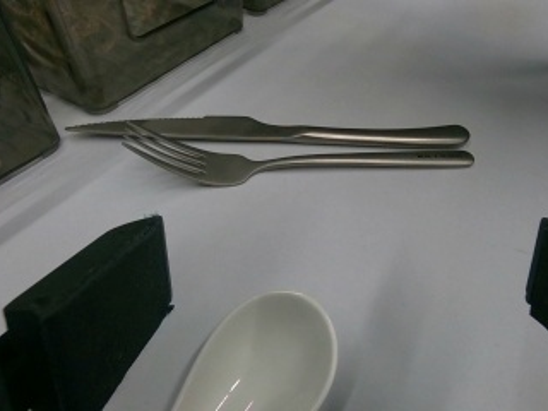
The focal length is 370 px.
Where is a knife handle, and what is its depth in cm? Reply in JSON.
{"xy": [444, 136], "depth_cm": 23.2}
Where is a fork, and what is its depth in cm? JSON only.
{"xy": [214, 168], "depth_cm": 19.4}
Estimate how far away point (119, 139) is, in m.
0.21
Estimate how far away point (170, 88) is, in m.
0.24
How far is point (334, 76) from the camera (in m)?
0.28
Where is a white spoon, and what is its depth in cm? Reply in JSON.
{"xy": [262, 369], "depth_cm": 13.5}
